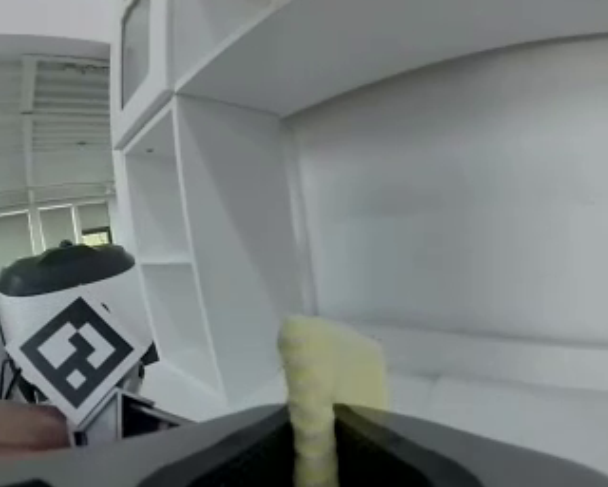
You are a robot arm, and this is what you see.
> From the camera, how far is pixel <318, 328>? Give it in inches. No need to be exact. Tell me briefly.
It's about 4 inches away.
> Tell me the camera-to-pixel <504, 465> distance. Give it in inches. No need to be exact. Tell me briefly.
Looks like 2 inches.
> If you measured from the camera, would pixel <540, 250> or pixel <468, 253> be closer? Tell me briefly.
Pixel <540, 250> is the nearer one.
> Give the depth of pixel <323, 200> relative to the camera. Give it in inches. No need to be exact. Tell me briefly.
The camera is 23 inches from pixel <323, 200>.
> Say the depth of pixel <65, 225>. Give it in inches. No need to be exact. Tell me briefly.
Approximately 184 inches.
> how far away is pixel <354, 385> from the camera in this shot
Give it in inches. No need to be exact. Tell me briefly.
Maybe 4 inches.
